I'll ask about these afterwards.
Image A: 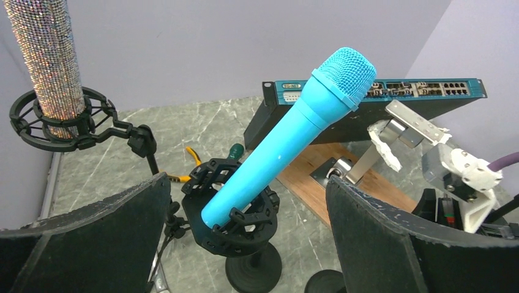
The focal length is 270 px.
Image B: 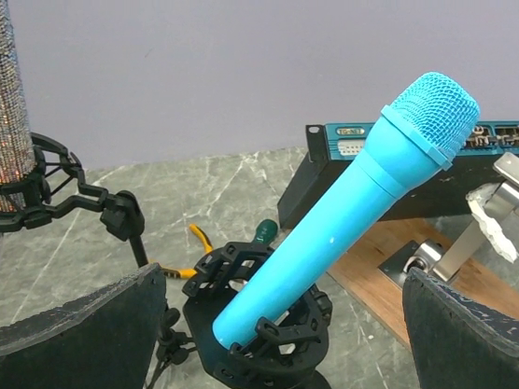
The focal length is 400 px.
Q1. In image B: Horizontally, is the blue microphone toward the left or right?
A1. right

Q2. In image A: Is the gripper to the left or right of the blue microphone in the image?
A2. left

